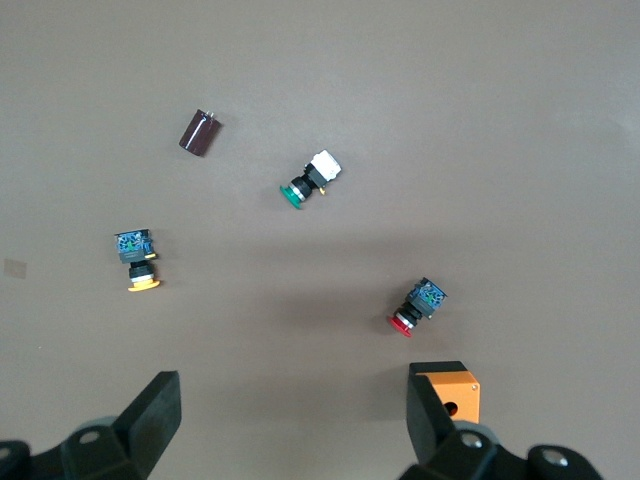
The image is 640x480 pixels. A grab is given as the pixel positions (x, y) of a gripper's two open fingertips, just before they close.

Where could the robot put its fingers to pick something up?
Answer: [[119, 271], [170, 244]]

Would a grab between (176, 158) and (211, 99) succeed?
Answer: Yes

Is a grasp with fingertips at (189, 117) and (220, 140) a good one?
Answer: Yes

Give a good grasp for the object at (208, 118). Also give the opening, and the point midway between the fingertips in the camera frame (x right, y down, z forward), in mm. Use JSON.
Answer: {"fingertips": [[185, 123], [218, 145]], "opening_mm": 50, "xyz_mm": [-154, -137, 494]}

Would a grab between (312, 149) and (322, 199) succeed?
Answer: Yes

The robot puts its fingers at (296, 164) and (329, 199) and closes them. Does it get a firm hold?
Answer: Yes

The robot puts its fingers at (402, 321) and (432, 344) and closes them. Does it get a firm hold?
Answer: No

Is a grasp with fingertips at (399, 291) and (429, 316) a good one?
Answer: Yes

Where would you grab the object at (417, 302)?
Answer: [[400, 286], [436, 313]]

